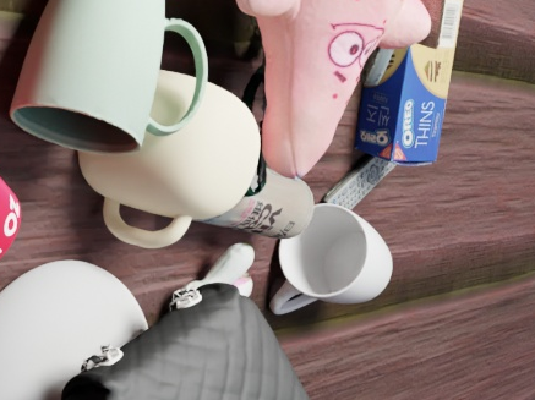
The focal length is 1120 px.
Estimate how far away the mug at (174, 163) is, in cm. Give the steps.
Opposite edges: (107, 229), (242, 101)
True size ≈ 12.4 cm
Apparent size = √((242 − 107)² + (229 − 101)²) = 186 px
Distance from the camera = focal length × true size / apparent size = 1120 × 12.4 / 186 = 74.7 cm
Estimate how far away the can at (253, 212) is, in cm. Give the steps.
Opposite edges: (198, 220), (315, 202)
True size ≈ 9.1 cm
Apparent size = √((315 − 198)² + (220 − 202)²) = 118 px
Distance from the camera = focal length × true size / apparent size = 1120 × 9.1 / 118 = 86.4 cm
